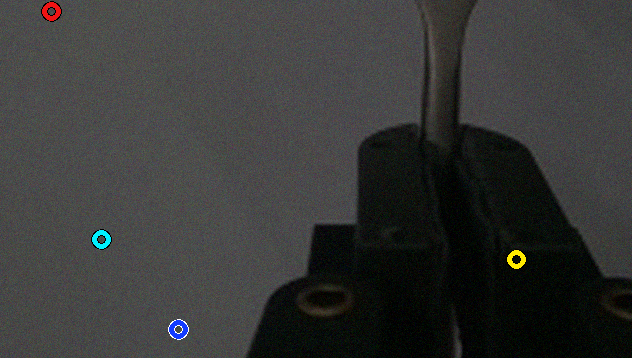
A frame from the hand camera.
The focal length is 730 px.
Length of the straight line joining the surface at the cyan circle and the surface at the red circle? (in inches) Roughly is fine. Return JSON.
{"answer_in": 3}
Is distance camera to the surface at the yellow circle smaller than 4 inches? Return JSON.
{"answer": true}
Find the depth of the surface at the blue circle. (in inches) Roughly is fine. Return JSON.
{"answer_in": 7}
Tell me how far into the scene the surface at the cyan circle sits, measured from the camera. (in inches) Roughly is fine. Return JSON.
{"answer_in": 8}
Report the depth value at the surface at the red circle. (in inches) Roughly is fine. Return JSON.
{"answer_in": 9}
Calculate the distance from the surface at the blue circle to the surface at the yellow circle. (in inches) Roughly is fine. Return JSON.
{"answer_in": 5}
